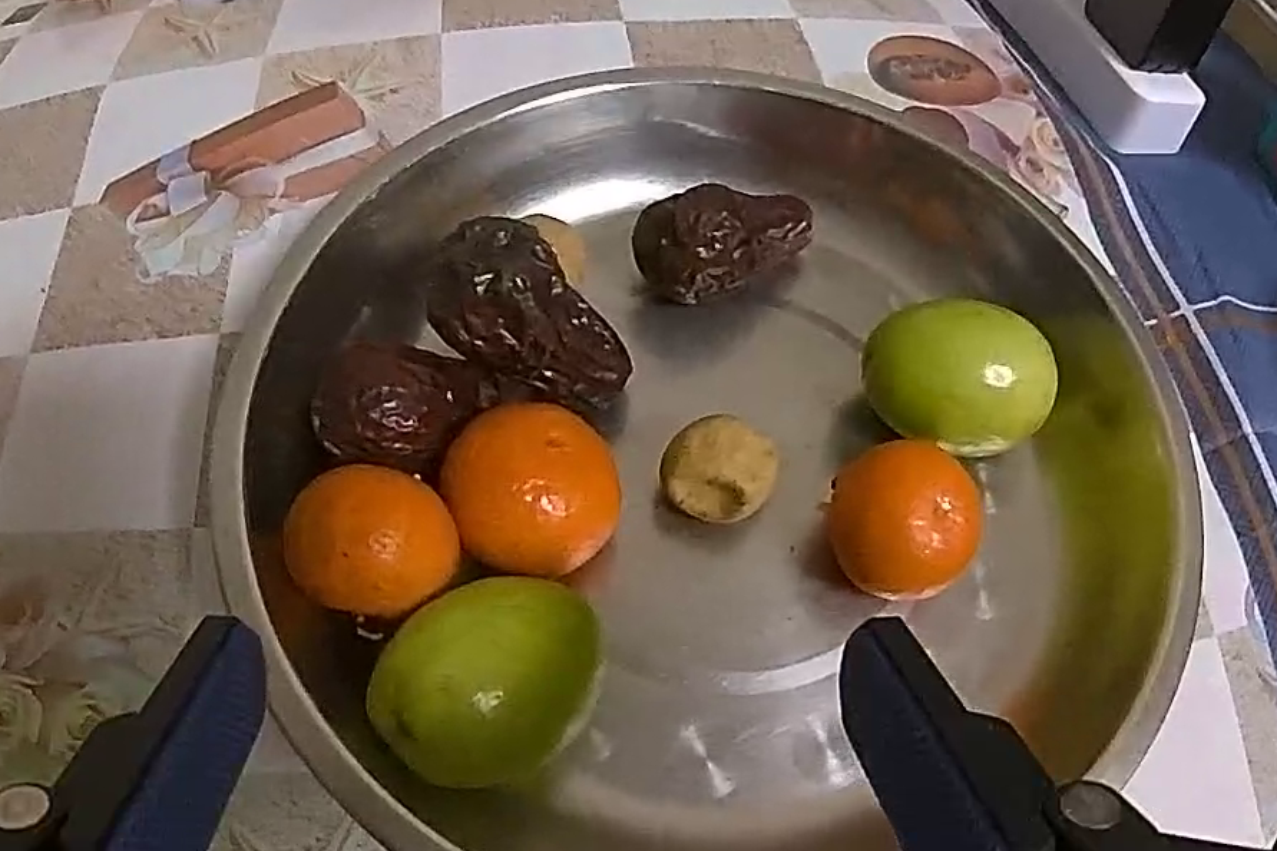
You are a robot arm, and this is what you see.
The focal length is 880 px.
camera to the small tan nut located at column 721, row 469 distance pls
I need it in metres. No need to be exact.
0.19
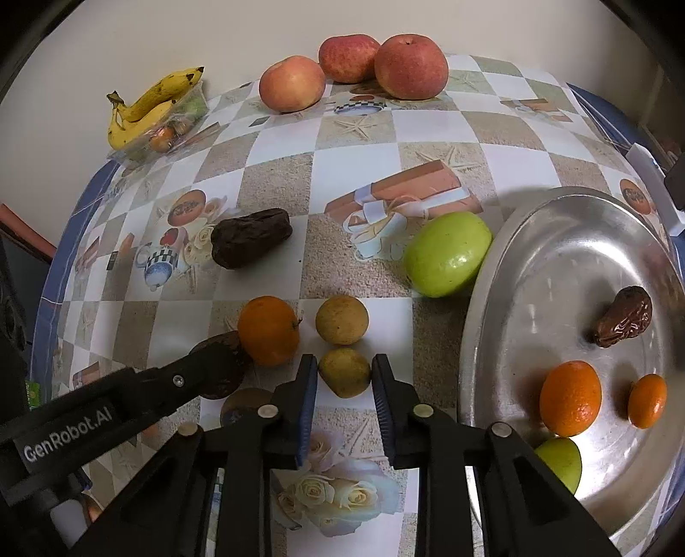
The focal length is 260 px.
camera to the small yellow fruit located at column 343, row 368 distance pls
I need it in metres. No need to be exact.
0.12
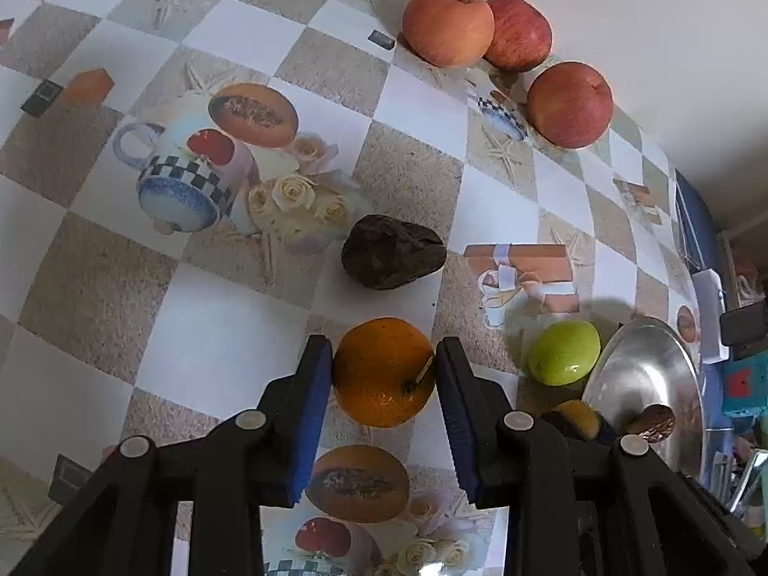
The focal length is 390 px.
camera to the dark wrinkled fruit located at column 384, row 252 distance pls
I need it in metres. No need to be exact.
0.18
